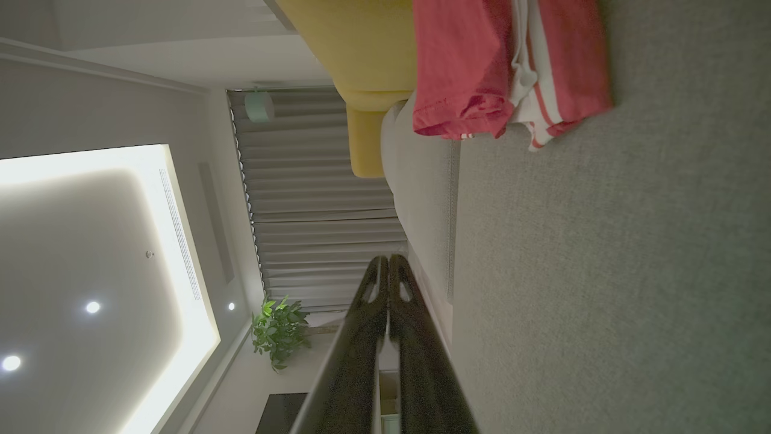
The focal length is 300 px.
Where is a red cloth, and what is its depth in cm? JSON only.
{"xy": [464, 106], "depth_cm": 19.9}
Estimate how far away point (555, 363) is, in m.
0.18
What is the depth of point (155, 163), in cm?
267.6
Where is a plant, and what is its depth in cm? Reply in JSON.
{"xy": [279, 324], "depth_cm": 331.3}
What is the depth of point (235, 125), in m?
3.35
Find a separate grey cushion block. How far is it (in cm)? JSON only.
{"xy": [421, 157], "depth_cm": 69.2}
